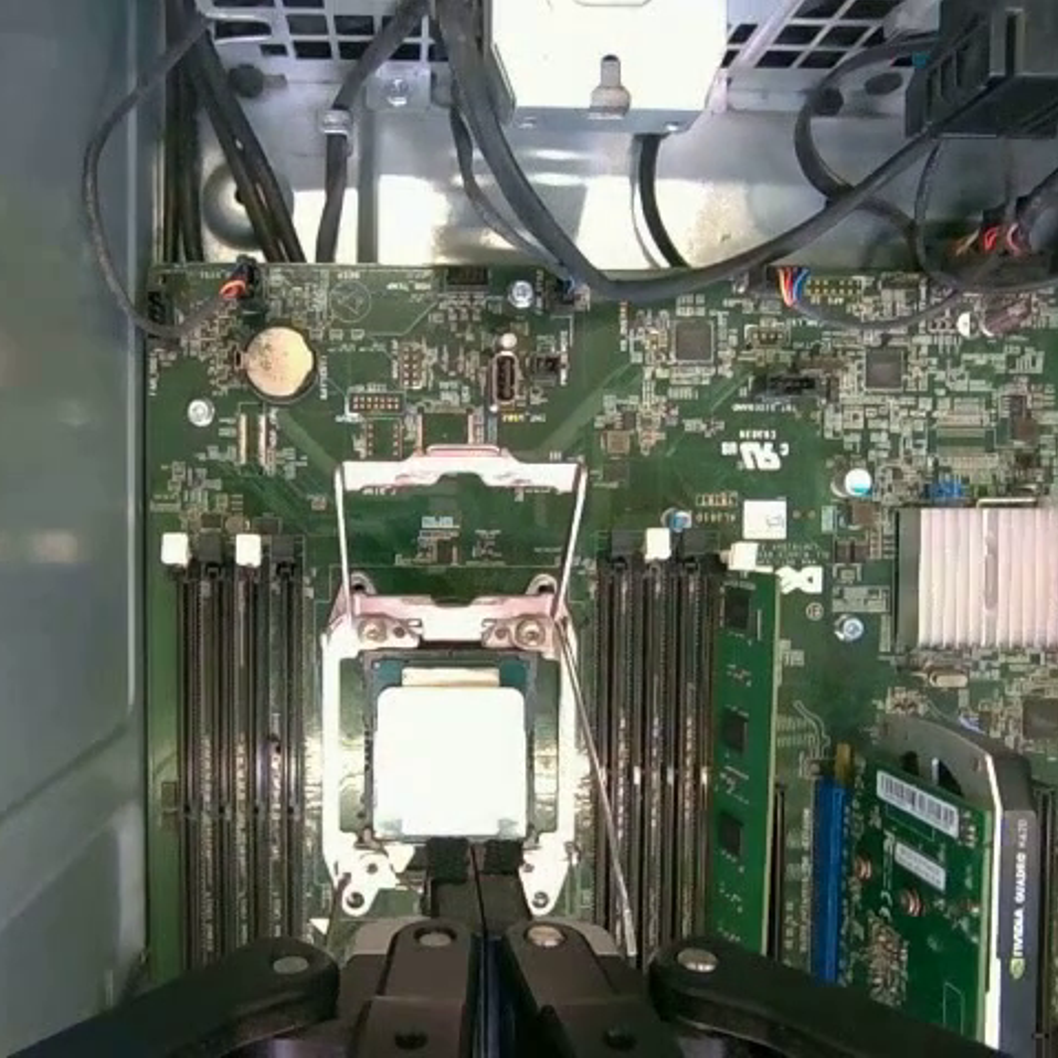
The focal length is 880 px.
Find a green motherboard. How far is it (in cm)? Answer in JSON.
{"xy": [763, 449], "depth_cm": 26.1}
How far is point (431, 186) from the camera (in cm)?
27.1
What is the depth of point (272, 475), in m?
0.259
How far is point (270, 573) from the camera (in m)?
0.257
